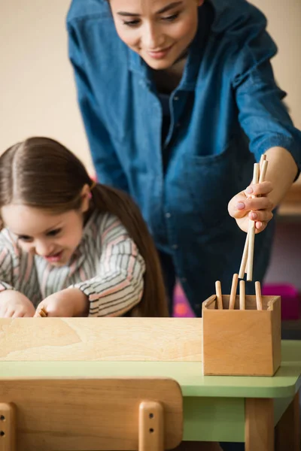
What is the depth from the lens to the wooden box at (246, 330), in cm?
155.3
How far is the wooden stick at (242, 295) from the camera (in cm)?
160.1
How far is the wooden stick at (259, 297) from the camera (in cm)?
160.9
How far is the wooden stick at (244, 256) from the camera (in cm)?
164.8
